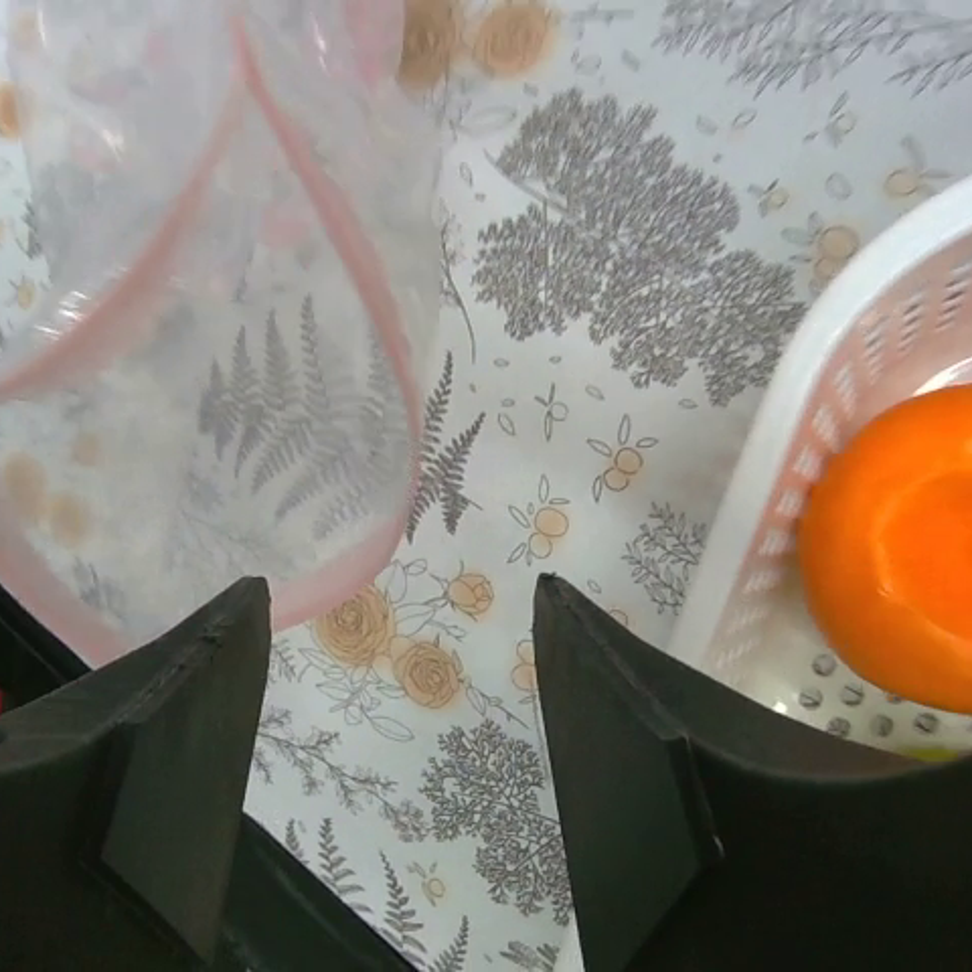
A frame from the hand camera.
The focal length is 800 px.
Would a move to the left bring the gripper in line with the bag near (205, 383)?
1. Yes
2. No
1.
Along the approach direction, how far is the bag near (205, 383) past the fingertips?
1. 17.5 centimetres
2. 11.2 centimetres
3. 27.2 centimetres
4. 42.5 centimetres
1.
